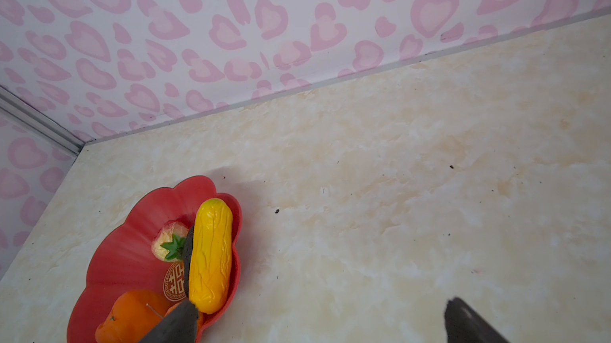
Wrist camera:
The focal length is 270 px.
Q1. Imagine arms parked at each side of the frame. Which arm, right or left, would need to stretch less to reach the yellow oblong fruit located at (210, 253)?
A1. left

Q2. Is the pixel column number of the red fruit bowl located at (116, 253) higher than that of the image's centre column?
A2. no

